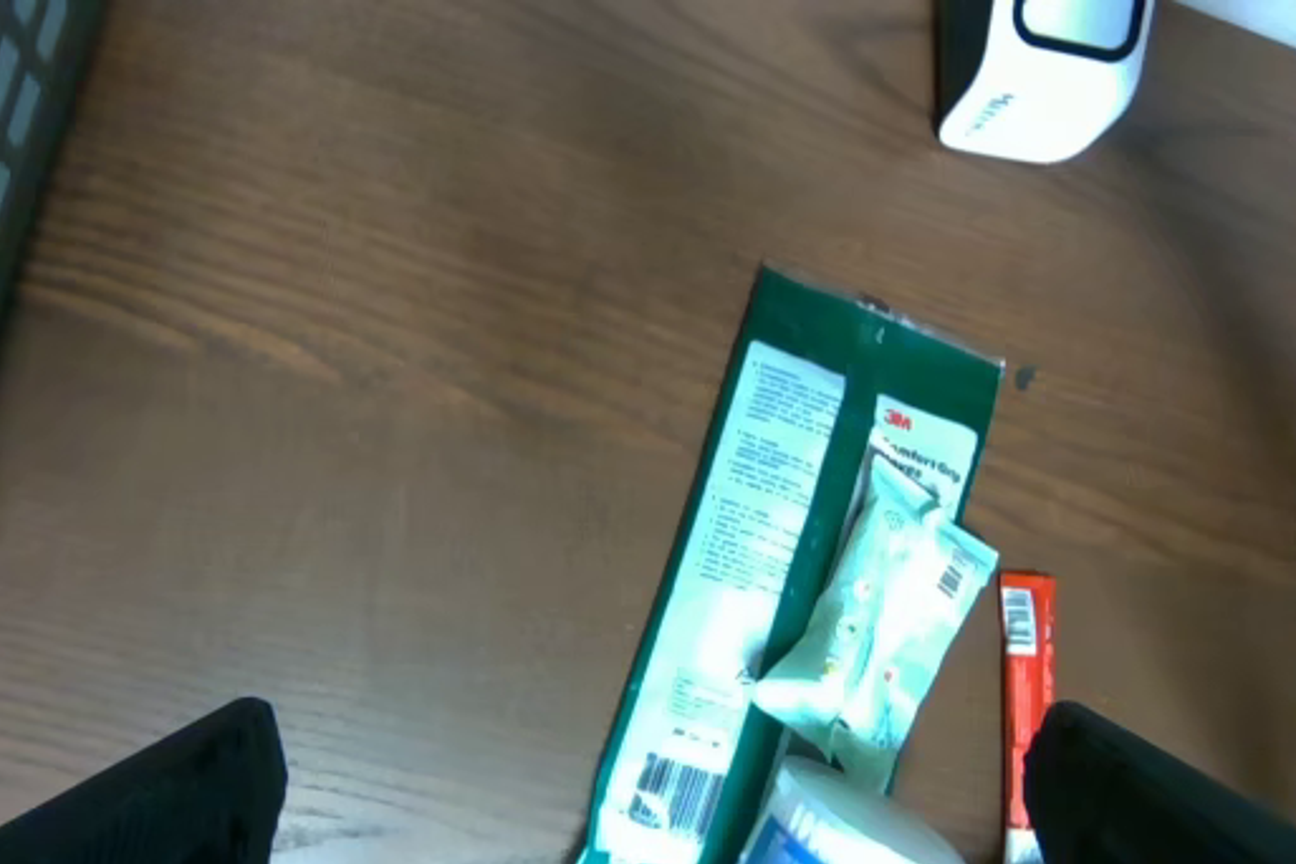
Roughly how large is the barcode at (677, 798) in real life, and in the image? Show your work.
Actual size ≈ 3.5 cm
Opposite edges: (638, 785), (712, 810)
Size in pixels = sqrt((712 - 638)^2 + (810 - 785)^2) = 78 px
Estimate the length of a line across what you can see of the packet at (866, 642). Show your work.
Actual size ≈ 12.9 cm
Opposite edges: (816, 746), (936, 498)
Size in pixels = sqrt((936 - 816)^2 + (746 - 498)^2) = 276 px
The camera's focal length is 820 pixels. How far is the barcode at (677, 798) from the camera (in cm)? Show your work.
Depth = focal length * actual size / size in pixels = 820 * 3.5 / 78 = 36.8 cm
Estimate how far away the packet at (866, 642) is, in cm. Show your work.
Depth = focal length * actual size / size in pixels = 820 * 12.9 / 276 = 38.3 cm
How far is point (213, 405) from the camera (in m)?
0.35
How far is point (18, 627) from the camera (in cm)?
32.3
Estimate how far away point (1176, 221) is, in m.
0.48
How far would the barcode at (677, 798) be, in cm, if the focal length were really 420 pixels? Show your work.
Depth = focal length * actual size / size in pixels = 420 * 3.5 / 78 = 18.8 cm
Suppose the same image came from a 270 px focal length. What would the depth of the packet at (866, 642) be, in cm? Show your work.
Depth = focal length * actual size / size in pixels = 270 * 12.9 / 276 = 12.6 cm
